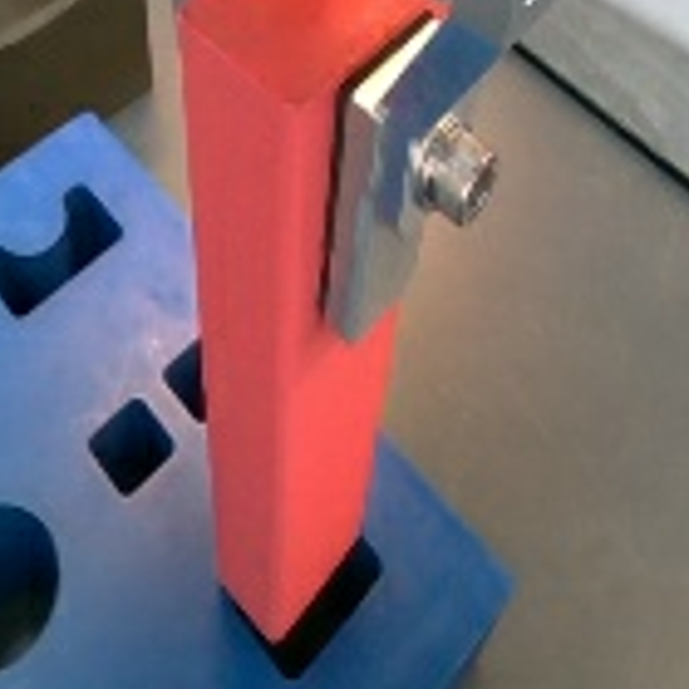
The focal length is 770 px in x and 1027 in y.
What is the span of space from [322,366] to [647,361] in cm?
24.6

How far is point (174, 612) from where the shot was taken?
0.751 feet

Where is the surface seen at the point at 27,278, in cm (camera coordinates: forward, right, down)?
(29.5, -12.6, -2.0)

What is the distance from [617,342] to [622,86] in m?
0.122

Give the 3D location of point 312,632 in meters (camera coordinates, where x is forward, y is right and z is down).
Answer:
(0.277, -0.012, 0.078)

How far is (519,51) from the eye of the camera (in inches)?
17.99

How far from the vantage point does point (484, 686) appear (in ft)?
0.925

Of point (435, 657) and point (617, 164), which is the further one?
point (617, 164)

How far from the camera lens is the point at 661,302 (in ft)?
1.240

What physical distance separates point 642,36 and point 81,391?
0.323 metres

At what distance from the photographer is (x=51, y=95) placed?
1.192ft

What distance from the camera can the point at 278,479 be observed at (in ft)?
0.552

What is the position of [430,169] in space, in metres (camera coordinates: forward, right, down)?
(0.118, 0.012, -0.019)

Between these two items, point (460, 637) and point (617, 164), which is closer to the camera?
point (460, 637)

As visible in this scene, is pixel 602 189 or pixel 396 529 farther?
pixel 602 189

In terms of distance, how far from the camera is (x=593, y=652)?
0.293 meters

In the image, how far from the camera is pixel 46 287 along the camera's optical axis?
299mm

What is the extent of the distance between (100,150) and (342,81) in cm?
22.8

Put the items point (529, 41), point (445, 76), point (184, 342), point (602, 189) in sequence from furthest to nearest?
point (529, 41) → point (602, 189) → point (184, 342) → point (445, 76)

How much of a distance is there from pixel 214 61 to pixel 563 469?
0.816 feet

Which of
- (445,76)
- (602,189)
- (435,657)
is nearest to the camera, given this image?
(445,76)

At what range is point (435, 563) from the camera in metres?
0.247
